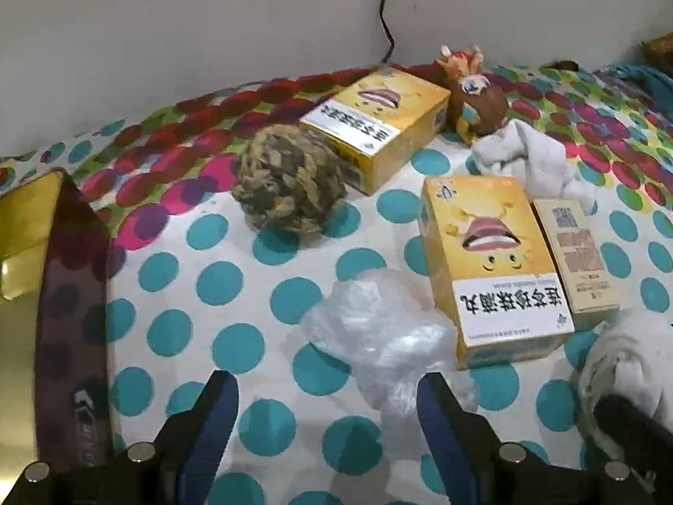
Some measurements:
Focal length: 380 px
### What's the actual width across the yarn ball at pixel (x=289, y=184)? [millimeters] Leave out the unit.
51

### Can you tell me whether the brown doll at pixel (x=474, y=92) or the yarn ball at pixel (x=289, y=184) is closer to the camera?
yarn ball

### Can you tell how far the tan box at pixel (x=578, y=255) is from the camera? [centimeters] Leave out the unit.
14.3

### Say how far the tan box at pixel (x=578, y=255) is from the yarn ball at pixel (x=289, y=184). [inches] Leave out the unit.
5.3

